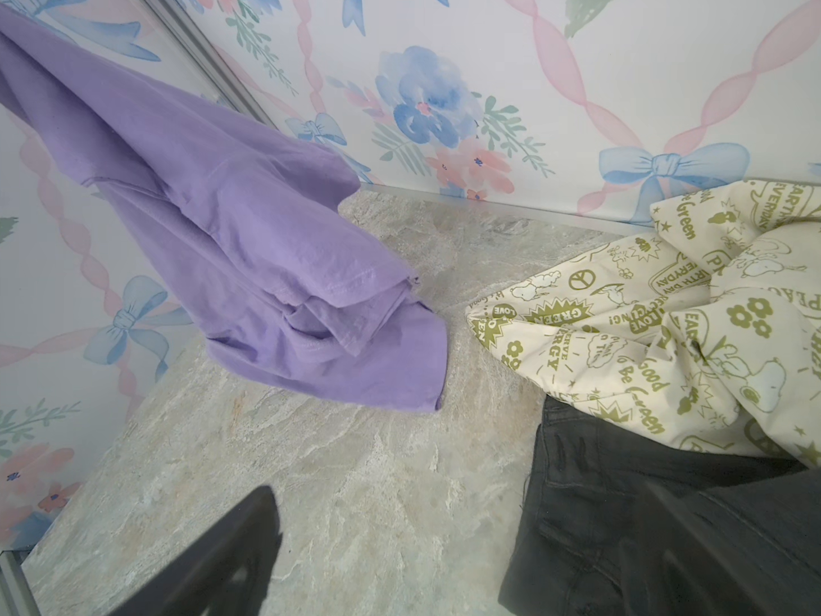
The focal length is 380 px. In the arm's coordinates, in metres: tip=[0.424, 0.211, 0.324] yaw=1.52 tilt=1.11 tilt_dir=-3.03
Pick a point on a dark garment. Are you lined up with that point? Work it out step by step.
Dark garment: pixel (814, 554)
Going straight down, the gripper lands at: (559, 553)
Error right in the image ≈ 0.135 m
Error up in the image ≈ -0.006 m
Image right, in the arm's axes = (cos(yaw), sin(yaw)) = (cos(1.52), sin(1.52)) = (0.051, 0.999)
Image up, in the arm's axes = (-sin(yaw), cos(yaw)) = (-0.999, 0.051)
Move = error right × image right + error up × image up = 0.135 × (0.051, 0.999) + (-0.006) × (-0.999, 0.051) = (0.013, 0.135) m
New position = tip + move = (0.424, 0.211) + (0.013, 0.135) = (0.437, 0.346) m
Distance to move = √(0.013² + 0.135²) = 0.136 m
Lined up (within 0.02 m)? 0.136 ≥ 0.02, so no
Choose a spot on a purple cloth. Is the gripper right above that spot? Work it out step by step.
Purple cloth: pixel (226, 196)
Going straight down, the gripper lands at: (559, 553)
Error right in the image ≈ -0.176 m
Error up in the image ≈ 0.192 m
Image right, in the arm's axes = (cos(yaw), sin(yaw)) = (cos(1.52), sin(1.52)) = (0.051, 0.999)
Image up, in the arm's axes = (-sin(yaw), cos(yaw)) = (-0.999, 0.051)
Move = error right × image right + error up × image up = -0.176 × (0.051, 0.999) + 0.192 × (-0.999, 0.051) = (-0.201, -0.166) m
New position = tip + move = (0.424, 0.211) + (-0.201, -0.166) = (0.223, 0.045) m
Distance to move = √((-0.201)² + (-0.166)²) = 0.261 m
Lined up (within 0.02 m)? 0.261 ≥ 0.02, so no
